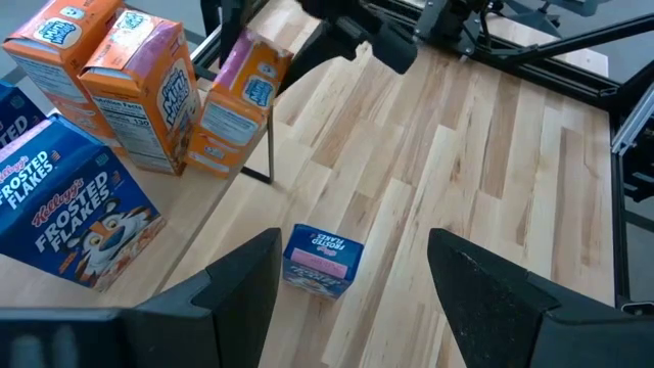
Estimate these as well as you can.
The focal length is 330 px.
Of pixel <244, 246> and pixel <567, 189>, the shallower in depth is pixel <244, 246>.
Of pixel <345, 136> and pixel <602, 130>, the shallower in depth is pixel <345, 136>.
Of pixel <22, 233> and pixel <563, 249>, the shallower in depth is pixel <22, 233>.
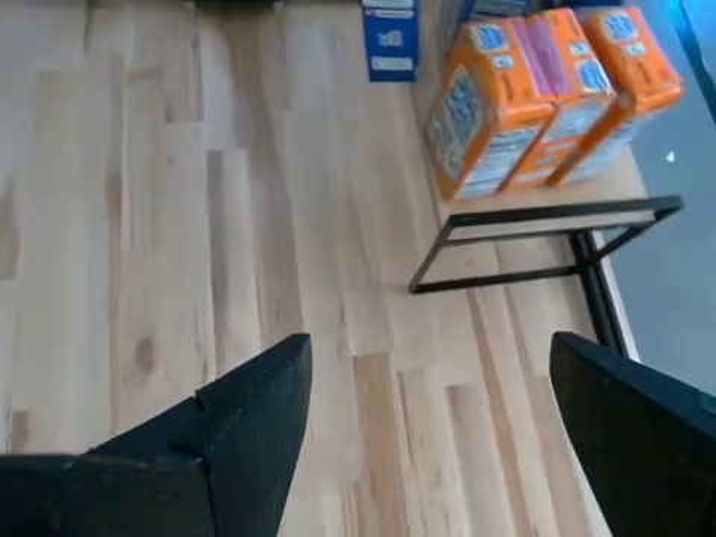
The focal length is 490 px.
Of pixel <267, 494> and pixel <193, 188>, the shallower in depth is pixel <267, 494>.
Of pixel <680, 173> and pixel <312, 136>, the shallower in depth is pixel <312, 136>.
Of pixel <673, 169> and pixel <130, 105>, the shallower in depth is pixel <130, 105>.
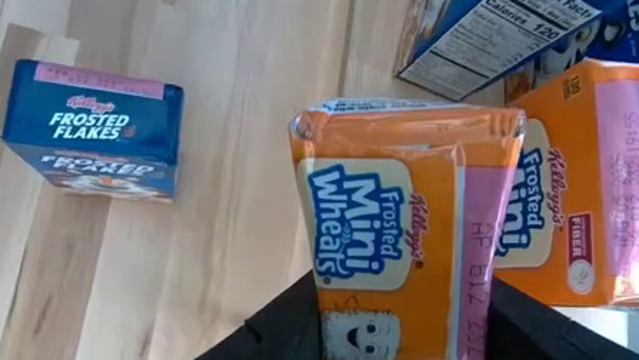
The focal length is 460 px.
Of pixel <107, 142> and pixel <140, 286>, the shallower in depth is pixel <107, 142>.
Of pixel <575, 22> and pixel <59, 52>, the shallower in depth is pixel <575, 22>.
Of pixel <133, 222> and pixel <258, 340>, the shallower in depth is pixel <258, 340>.
